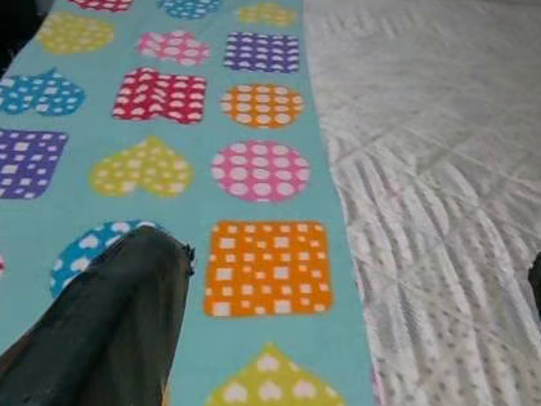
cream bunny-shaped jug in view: False
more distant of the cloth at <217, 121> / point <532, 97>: Point <532, 97>
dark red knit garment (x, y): Not in frame
